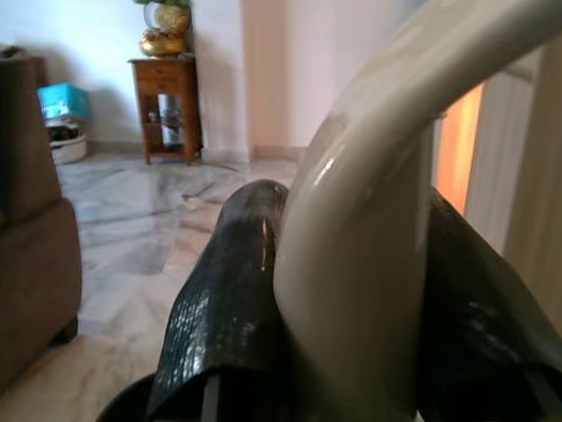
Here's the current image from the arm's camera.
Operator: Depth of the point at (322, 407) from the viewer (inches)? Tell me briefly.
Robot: 2.5 inches from the camera.
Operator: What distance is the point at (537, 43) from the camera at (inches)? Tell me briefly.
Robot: Looks like 2.4 inches.
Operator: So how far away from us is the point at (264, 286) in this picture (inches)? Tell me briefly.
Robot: Maybe 2.5 inches.
